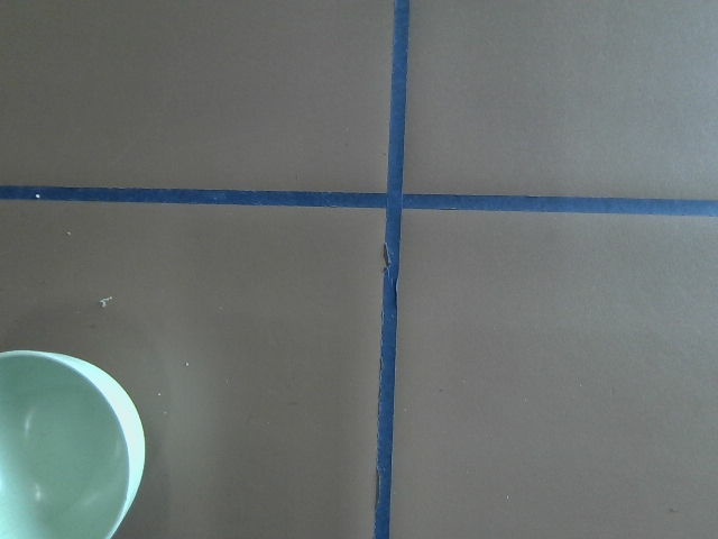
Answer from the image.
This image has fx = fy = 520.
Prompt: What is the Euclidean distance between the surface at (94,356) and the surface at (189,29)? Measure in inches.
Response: I'd say 9.4 inches.

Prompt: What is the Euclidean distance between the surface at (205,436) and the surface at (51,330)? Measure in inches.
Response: I'd say 5.3 inches.

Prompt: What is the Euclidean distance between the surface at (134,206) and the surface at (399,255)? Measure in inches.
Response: I'd say 7.4 inches.

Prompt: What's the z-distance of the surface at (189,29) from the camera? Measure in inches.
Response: Its depth is about 14.1 inches.

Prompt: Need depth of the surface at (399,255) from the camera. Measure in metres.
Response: Roughly 0.347 metres.

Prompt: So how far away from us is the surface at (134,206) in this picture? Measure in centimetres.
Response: 36.3 centimetres.

